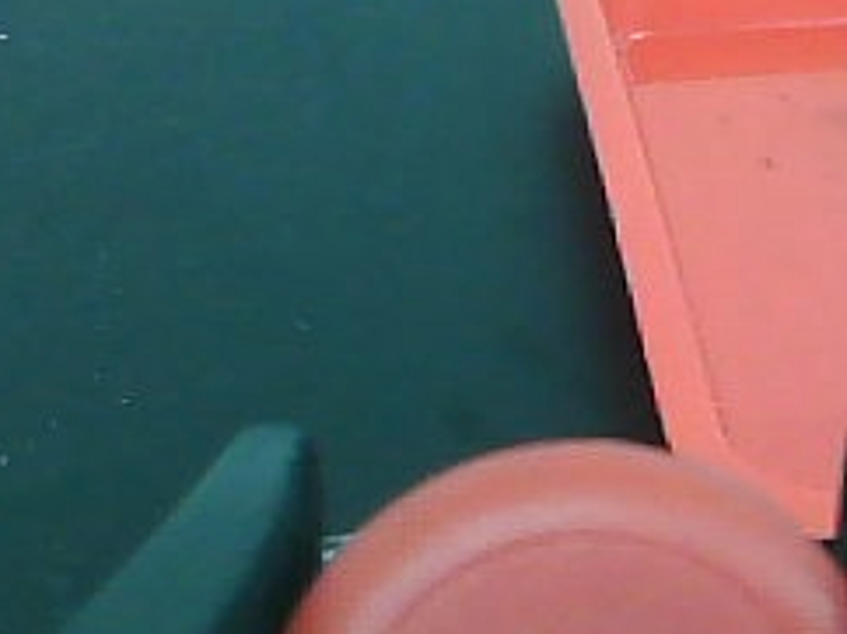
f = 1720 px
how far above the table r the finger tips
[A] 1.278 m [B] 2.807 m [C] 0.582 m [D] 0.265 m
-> [D] 0.265 m
